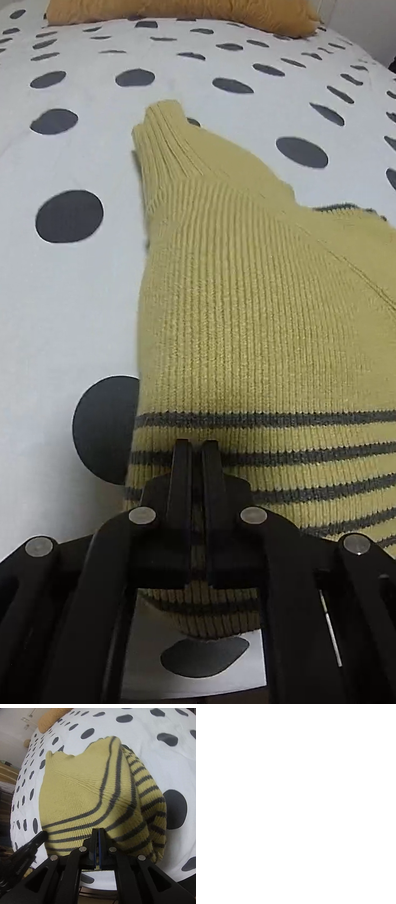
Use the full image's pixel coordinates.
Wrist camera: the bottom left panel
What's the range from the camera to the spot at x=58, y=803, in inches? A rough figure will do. 6
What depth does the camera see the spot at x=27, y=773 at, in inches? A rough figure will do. 19
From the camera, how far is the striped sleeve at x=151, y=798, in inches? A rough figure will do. 4
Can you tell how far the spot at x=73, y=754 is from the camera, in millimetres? 261
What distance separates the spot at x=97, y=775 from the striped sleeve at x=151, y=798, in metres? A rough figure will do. 0.08
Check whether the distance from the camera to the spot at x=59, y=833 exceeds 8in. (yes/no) no
